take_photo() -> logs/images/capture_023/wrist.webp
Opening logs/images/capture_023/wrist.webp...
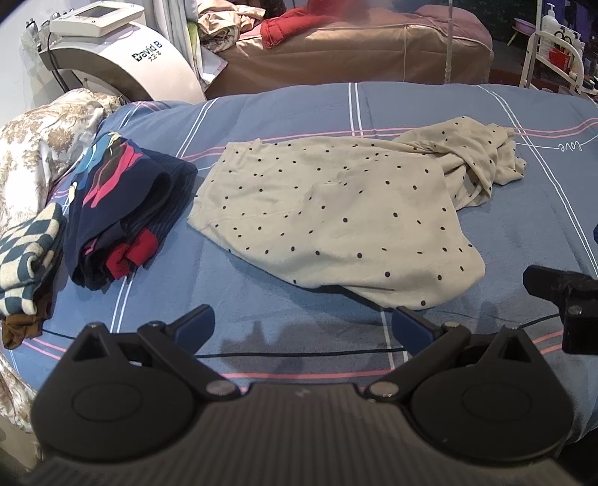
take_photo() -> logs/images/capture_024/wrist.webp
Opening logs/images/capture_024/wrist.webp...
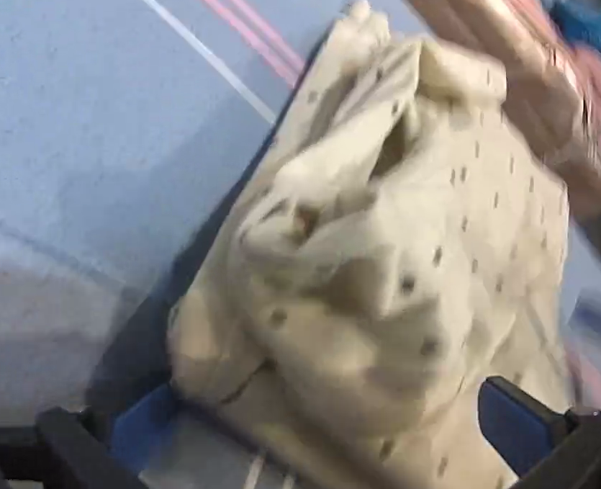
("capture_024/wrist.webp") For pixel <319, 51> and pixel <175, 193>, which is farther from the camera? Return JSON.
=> {"estimate": "pixel <319, 51>"}
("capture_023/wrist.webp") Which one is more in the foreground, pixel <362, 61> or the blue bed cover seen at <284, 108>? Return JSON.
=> {"estimate": "blue bed cover seen at <284, 108>"}
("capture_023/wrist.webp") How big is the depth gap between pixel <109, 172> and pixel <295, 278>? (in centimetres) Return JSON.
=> {"estimate_cm": 7.2}
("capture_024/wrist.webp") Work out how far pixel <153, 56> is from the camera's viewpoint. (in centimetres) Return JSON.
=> {"estimate_cm": 15.7}
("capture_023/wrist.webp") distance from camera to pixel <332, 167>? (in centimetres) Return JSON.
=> {"estimate_cm": 37.8}
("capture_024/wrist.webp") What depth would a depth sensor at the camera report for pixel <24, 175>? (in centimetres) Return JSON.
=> {"estimate_cm": 11.3}
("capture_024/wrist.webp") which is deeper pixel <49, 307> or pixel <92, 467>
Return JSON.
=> {"estimate": "pixel <49, 307>"}
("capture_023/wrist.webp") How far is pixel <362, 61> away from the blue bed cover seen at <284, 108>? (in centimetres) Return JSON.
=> {"estimate_cm": 71.4}
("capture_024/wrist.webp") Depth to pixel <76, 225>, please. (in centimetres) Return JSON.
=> {"estimate_cm": 11.9}
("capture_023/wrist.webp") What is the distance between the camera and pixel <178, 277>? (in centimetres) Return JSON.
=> {"estimate_cm": 32.3}
